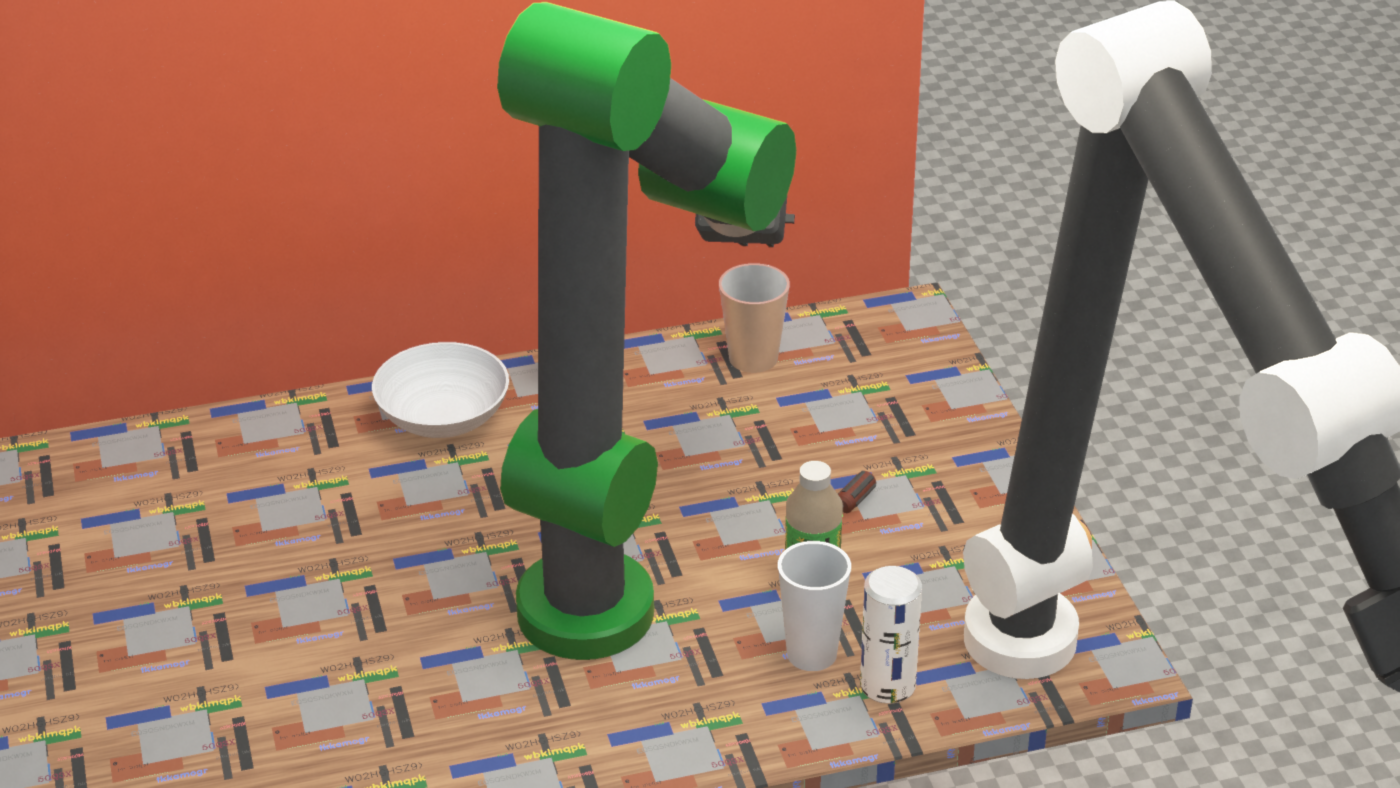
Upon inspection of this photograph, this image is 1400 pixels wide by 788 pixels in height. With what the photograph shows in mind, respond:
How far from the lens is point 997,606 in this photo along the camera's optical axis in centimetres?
237.7

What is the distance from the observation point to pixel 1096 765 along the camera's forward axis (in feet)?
11.21

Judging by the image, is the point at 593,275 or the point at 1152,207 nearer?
the point at 593,275

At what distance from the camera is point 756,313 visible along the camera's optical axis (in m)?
2.74

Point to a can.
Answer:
[890, 634]

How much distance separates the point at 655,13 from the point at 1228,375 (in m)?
1.67

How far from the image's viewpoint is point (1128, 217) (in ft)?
6.78

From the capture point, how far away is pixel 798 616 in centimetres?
237.8

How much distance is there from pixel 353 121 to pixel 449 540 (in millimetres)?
492

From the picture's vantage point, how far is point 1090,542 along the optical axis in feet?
8.25

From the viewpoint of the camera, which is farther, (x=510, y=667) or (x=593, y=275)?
(x=510, y=667)

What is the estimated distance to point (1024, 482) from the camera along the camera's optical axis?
7.507ft

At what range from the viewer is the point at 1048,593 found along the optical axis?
7.766 feet

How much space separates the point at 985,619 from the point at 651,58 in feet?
2.18

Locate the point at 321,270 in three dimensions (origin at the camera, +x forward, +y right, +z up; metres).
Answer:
(2.849, -0.428, 0.140)

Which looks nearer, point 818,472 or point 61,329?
point 818,472

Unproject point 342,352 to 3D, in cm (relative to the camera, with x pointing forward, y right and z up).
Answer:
(292.3, -41.5, 4.8)

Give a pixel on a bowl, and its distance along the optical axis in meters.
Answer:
[440, 388], 2.772 meters

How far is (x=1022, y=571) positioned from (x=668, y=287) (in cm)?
79.2
